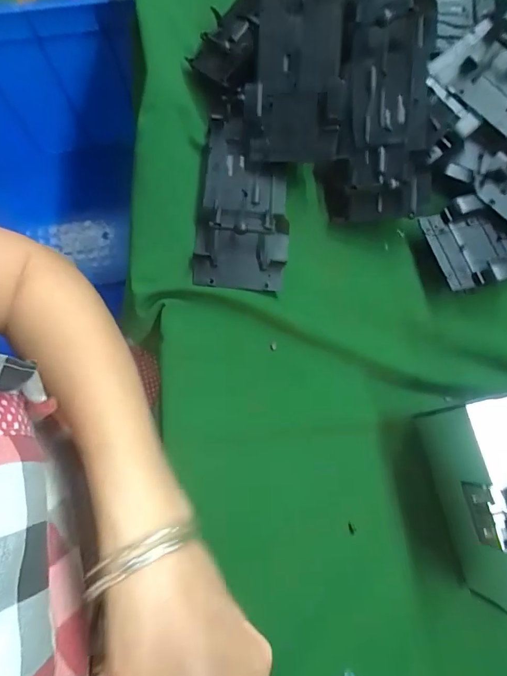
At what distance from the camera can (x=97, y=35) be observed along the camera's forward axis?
0.72 metres

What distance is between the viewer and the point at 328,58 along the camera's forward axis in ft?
1.05

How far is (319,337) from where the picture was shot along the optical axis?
12.66 inches

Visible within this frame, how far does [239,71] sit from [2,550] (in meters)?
0.39

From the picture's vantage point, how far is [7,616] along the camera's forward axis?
177 mm

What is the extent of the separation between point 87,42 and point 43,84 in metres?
0.13

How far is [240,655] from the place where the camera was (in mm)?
177

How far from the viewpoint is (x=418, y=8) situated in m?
0.30

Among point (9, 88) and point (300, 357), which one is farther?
point (9, 88)

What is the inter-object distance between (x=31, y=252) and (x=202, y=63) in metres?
0.24

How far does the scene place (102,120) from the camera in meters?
0.86

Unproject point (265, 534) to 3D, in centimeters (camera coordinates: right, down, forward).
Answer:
(1.0, 14.4, 29.1)

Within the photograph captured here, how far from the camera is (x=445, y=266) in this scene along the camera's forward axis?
12.67 inches

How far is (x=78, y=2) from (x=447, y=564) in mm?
896

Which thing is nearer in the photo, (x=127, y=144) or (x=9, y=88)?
(x=9, y=88)

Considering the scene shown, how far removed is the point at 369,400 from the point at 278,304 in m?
0.11

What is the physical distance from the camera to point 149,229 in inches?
14.02

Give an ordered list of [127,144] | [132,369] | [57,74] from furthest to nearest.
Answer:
1. [127,144]
2. [57,74]
3. [132,369]

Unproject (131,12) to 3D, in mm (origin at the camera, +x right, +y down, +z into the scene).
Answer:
(-195, -525, 667)

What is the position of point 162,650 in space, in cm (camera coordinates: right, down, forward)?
(-3.8, 13.4, 17.2)

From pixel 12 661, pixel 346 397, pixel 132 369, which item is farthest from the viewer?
pixel 346 397

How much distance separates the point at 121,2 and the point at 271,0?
1.496 feet
